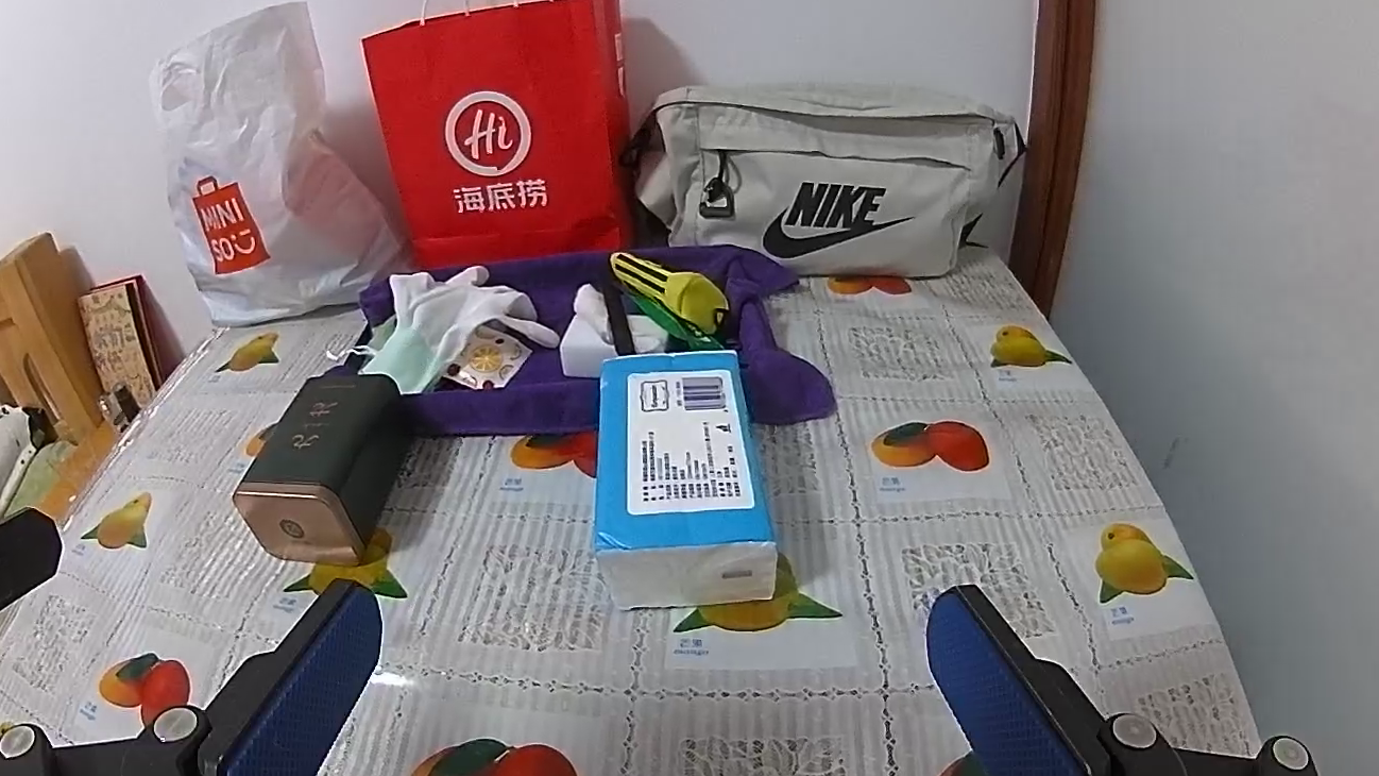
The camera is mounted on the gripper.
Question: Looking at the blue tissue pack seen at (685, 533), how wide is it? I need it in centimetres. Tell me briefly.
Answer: The blue tissue pack seen at (685, 533) has a width of 8.5 cm.

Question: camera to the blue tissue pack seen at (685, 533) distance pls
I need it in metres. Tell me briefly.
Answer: The blue tissue pack seen at (685, 533) is at a depth of 0.311 m.

